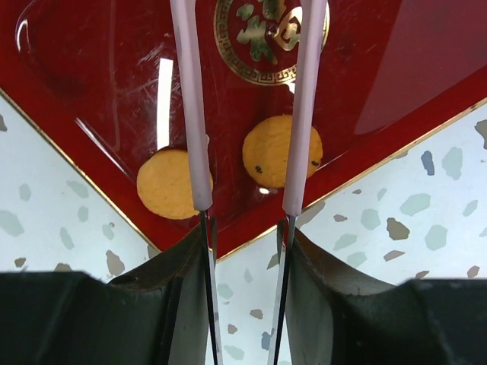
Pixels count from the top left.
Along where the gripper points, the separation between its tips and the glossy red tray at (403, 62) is 6.4 centimeters.
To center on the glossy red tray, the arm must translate right.
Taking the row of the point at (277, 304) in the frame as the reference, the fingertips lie above it.
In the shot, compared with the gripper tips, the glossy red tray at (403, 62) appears higher.
